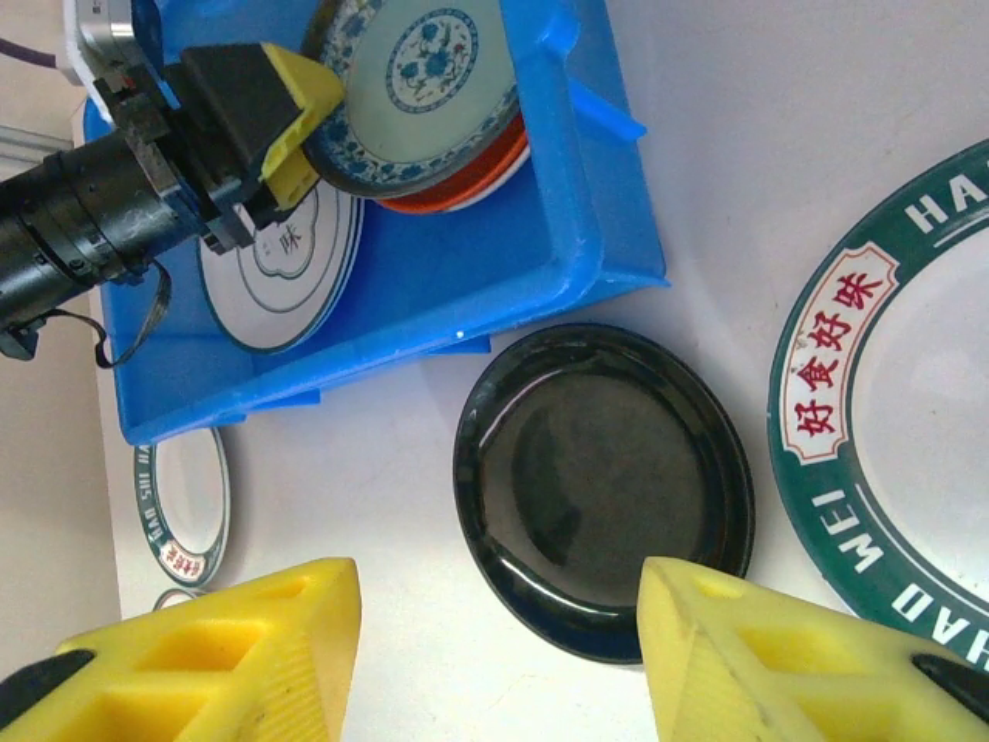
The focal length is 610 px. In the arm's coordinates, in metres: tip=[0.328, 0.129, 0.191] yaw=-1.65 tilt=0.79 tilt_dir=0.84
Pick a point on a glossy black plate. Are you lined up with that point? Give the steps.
Glossy black plate: pixel (598, 456)
Spot straight below the gripper: (775, 456)
Error right in the image ≈ -0.078 m
Error up in the image ≈ -0.010 m
Image right, in the arm's axes = (cos(yaw), sin(yaw)) = (cos(-1.65), sin(-1.65)) = (-0.079, -0.997)
Image up, in the arm's axes = (-sin(yaw), cos(yaw)) = (0.997, -0.079)
Move = error right × image right + error up × image up = -0.078 × (-0.079, -0.997) + (-0.010) × (0.997, -0.079) = (-0.004, 0.079) m
Target = tip + move = (0.328, 0.129) + (-0.004, 0.079) = (0.324, 0.208) m
Distance to move = √((-0.004)² + 0.079²) = 0.079 m
Lined up (within 0.02 m)? 0.079 ≥ 0.02, so no
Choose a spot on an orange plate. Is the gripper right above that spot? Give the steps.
Orange plate: pixel (469, 181)
Spot straight below the gripper: (775, 456)
Error right in the image ≈ -0.130 m
Error up in the image ≈ 0.116 m
Image right, in the arm's axes = (cos(yaw), sin(yaw)) = (cos(-1.65), sin(-1.65)) = (-0.079, -0.997)
Image up, in the arm's axes = (-sin(yaw), cos(yaw)) = (0.997, -0.079)
Move = error right × image right + error up × image up = -0.130 × (-0.079, -0.997) + 0.116 × (0.997, -0.079) = (0.126, 0.120) m
Target = tip + move = (0.328, 0.129) + (0.126, 0.120) = (0.454, 0.249) m
Distance to move = √(0.126² + 0.120²) = 0.174 m
Lined up (within 0.02 m)? 0.174 ≥ 0.02, so no
